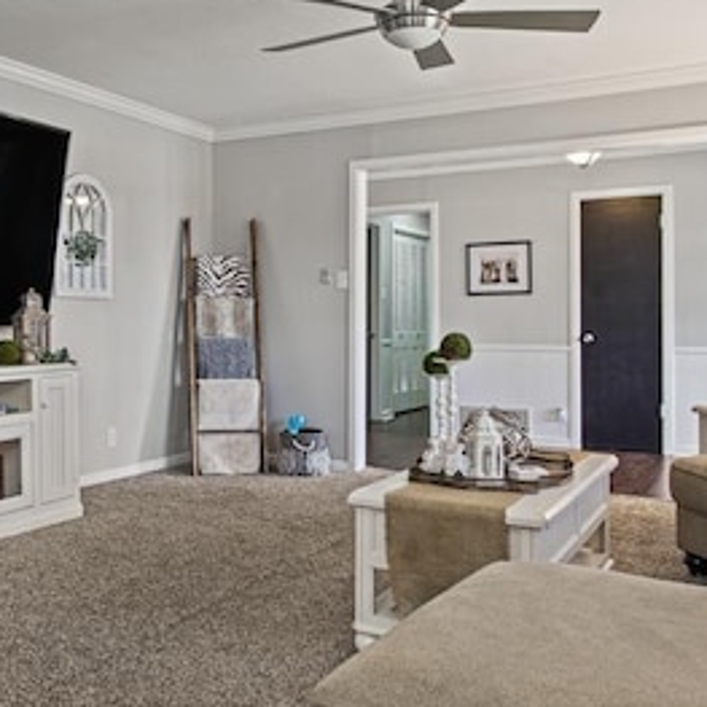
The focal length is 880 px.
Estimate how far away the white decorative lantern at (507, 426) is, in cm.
304.9
